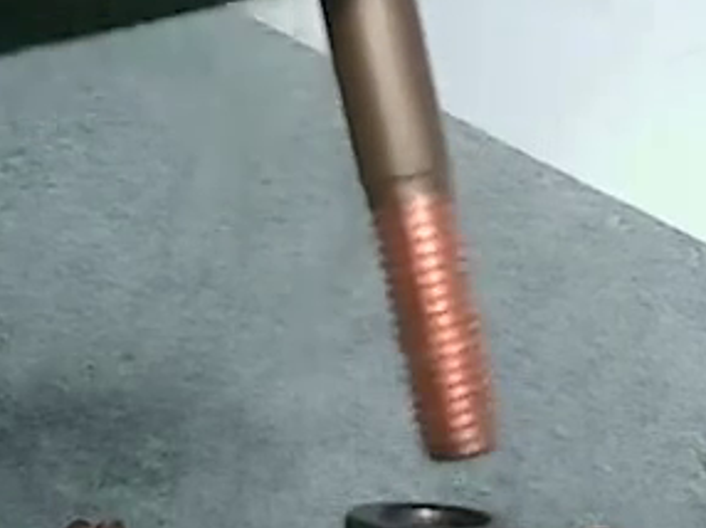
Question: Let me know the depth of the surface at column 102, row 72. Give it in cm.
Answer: Estimated at 55.9 centimetres.

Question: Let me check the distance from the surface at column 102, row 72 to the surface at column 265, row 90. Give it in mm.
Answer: My estimate is 76 millimetres.

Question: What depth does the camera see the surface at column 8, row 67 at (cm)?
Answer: 54.6 centimetres or so.

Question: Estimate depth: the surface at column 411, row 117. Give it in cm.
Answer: The surface at column 411, row 117 sits about 11.3 centimetres away.

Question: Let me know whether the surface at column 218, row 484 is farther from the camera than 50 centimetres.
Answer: No.

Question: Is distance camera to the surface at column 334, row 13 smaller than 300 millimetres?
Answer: Yes.

